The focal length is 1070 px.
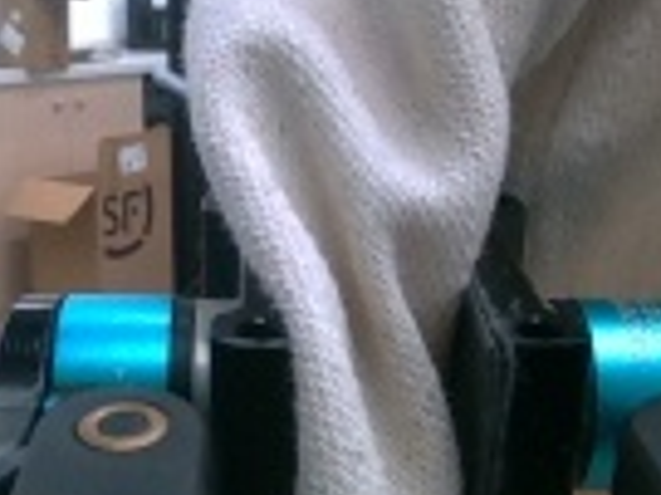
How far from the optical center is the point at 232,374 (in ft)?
0.284

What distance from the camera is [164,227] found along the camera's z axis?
10.896 ft

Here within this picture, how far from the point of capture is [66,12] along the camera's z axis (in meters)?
3.423

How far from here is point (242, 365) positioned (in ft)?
0.284

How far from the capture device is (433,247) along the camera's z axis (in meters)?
0.096

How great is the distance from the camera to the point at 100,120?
3.508 metres

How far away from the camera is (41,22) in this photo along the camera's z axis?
11.005 ft

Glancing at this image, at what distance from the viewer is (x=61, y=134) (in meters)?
3.404
